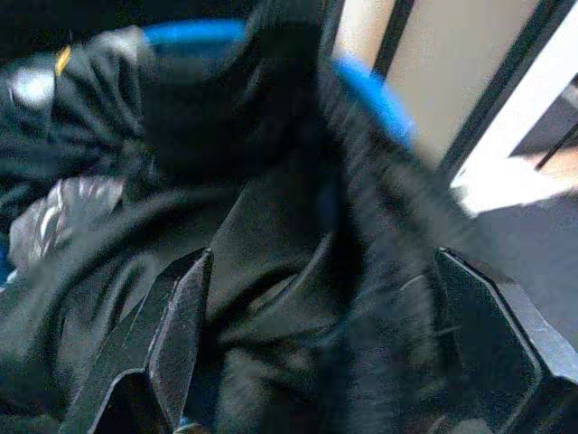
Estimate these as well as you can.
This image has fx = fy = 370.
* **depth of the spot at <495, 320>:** 3.2 inches
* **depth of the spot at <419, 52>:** 33.2 inches
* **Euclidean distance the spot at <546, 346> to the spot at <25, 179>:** 11.8 inches
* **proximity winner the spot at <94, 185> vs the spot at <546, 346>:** The spot at <546, 346>
